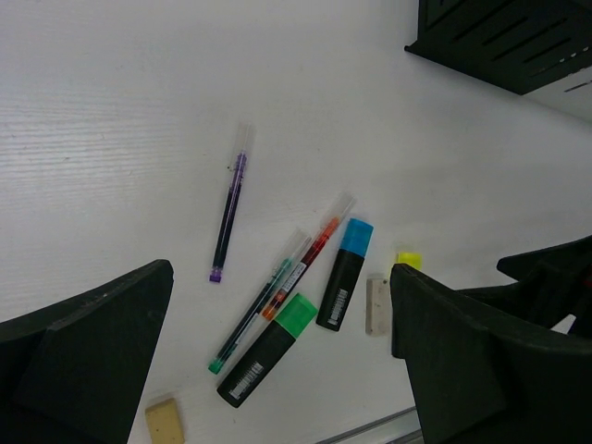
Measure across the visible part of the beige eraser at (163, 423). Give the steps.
Actual size ≈ 2.2 cm
Edge pixels: (148, 428), (179, 420)
Apparent size = √((179 − 148)² + (428 − 420)²) = 32 px
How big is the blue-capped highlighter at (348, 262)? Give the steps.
Actual size ≈ 10.4 cm
Edge pixels: (327, 327), (362, 221)
Apparent size = √((362 − 327)² + (327 − 221)²) = 112 px
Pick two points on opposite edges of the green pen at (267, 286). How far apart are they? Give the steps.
Actual size ≈ 14.1 cm
Edge pixels: (211, 370), (304, 233)
Apparent size = √((304 − 211)² + (370 − 233)²) = 166 px
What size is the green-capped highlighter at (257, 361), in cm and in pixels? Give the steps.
Actual size ≈ 10.3 cm
Edge pixels: (225, 400), (308, 302)
Apparent size = √((308 − 225)² + (400 − 302)²) = 128 px
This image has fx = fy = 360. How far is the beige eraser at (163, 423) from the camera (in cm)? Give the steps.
Distance from the camera = focal length × actual size ÷ apparent size = 360 × 2.2 ÷ 32 = 24.8 cm
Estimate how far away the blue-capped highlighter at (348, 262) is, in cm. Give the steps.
Distance from the camera = focal length × actual size ÷ apparent size = 360 × 10.4 ÷ 112 = 33.4 cm
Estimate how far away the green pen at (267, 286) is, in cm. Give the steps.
Distance from the camera = focal length × actual size ÷ apparent size = 360 × 14.1 ÷ 166 = 30.6 cm
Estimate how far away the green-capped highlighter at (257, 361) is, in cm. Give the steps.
Distance from the camera = focal length × actual size ÷ apparent size = 360 × 10.3 ÷ 128 = 29.0 cm
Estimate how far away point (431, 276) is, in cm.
38.6
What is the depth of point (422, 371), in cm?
11.3
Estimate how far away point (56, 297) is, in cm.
25.9
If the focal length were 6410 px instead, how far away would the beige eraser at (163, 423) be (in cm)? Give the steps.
Distance from the camera = focal length × actual size ÷ apparent size = 6410 × 2.2 ÷ 32 = 440.7 cm
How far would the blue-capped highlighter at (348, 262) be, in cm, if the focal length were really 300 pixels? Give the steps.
Distance from the camera = focal length × actual size ÷ apparent size = 300 × 10.4 ÷ 112 = 27.9 cm
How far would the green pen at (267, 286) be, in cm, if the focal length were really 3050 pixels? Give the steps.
Distance from the camera = focal length × actual size ÷ apparent size = 3050 × 14.1 ÷ 166 = 259.1 cm
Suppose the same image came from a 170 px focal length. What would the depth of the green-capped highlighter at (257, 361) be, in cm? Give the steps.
Distance from the camera = focal length × actual size ÷ apparent size = 170 × 10.3 ÷ 128 = 13.7 cm
